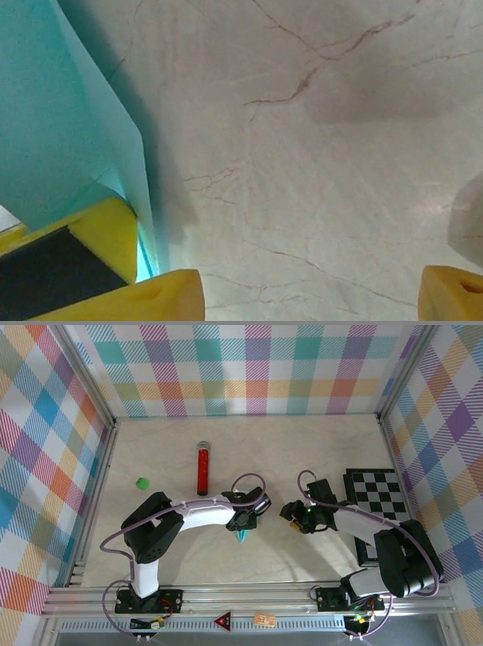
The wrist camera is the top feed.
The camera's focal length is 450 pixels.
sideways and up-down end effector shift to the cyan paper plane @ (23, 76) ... Left by 11.4 centimeters; up by 1.0 centimeters.
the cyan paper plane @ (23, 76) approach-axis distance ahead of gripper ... 10.1 centimeters.
